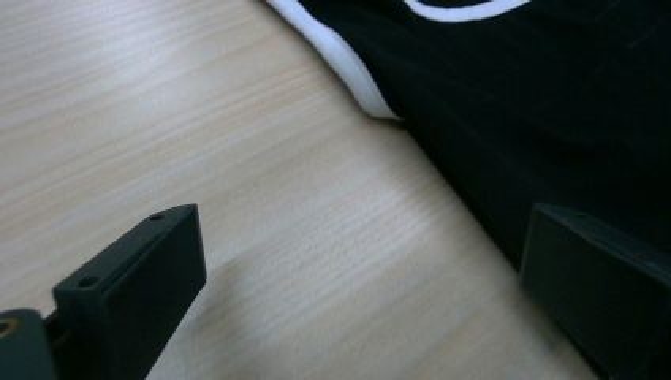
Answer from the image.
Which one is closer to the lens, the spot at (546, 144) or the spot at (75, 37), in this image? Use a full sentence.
Between the spot at (546, 144) and the spot at (75, 37), the one more in the foreground is the spot at (546, 144).
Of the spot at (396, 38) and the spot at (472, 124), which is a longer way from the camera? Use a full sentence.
Ranking the spot at (396, 38) and the spot at (472, 124) by depth, the farther comes out as the spot at (396, 38).
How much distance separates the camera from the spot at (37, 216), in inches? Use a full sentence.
Measured from the camera, the spot at (37, 216) is 4.6 in away.
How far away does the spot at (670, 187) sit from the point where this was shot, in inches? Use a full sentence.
The range from the camera to the spot at (670, 187) is 5.0 in.
